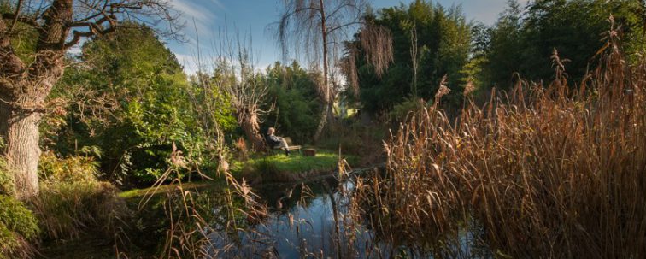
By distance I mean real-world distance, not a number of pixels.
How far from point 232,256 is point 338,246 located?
0.89 metres

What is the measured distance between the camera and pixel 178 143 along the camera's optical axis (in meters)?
8.59

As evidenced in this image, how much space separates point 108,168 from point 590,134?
29.4 ft

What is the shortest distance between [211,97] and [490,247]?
8910mm

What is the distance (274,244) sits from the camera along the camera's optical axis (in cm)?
287

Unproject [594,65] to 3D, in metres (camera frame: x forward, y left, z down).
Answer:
(11.48, -8.16, -1.92)

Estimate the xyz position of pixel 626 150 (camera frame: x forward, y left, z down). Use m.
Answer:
(1.95, -1.57, 0.11)

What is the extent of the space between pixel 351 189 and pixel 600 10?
40.0ft

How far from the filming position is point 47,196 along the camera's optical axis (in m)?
5.33

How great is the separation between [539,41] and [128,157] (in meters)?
12.8

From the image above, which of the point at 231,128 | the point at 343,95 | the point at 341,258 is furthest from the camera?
the point at 343,95

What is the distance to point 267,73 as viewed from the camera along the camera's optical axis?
68.4ft

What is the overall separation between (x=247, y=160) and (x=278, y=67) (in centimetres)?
1629

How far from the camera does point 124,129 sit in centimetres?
843

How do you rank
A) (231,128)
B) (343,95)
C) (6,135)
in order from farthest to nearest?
(343,95) → (231,128) → (6,135)

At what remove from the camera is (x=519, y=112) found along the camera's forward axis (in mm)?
3128

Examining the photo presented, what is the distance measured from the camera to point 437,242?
2683mm

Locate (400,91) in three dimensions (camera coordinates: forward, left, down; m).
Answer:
(18.97, -3.81, -1.83)

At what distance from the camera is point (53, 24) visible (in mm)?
5880

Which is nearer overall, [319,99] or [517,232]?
[517,232]

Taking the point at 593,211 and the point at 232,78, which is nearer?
the point at 593,211

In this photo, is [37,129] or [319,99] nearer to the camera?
[37,129]

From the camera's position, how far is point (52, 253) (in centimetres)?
456
